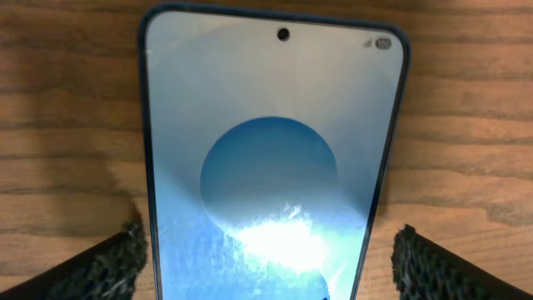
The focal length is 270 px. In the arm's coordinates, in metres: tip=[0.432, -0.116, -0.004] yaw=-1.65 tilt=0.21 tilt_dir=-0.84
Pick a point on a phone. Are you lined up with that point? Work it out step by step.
Phone: pixel (272, 86)
Going straight down, the gripper lands at: (264, 240)
Gap right in the image ~ 0.003 m
Gap up in the image ~ 0.054 m
Image right, in the arm's axes = (cos(yaw), sin(yaw)) = (cos(-1.65), sin(-1.65)) = (-0.079, -0.997)
Image up, in the arm's axes = (-sin(yaw), cos(yaw)) = (0.997, -0.079)
Move = gap right * image right + gap up * image up = 0.003 * (-0.079, -0.997) + 0.054 * (0.997, -0.079) = (0.054, -0.007) m
Target = tip + move = (0.432, -0.116) + (0.054, -0.007) = (0.486, -0.123) m
Length of the move = sqrt(0.054**2 + (-0.007)**2) = 0.054 m
Lined up (within 0.02 m)? 0.054 >= 0.02, so no
